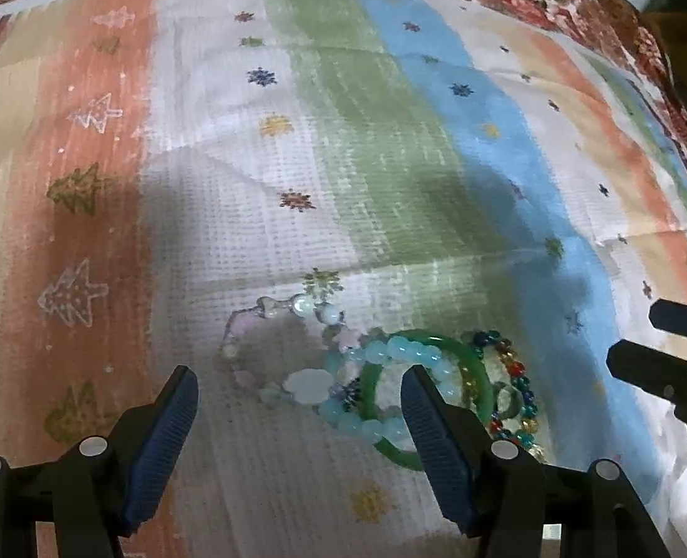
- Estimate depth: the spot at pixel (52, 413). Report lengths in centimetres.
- It's roughly 14 cm from the lens.
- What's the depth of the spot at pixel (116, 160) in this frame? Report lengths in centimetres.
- The camera is 20 cm from the spot at pixel (116, 160).
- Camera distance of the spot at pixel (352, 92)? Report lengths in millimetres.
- Depth: 280 mm.
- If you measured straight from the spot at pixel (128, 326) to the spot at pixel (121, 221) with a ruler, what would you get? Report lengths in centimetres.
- Best guess: 6 cm.
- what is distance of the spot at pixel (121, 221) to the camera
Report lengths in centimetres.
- Around 19 cm.
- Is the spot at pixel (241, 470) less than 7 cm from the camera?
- no
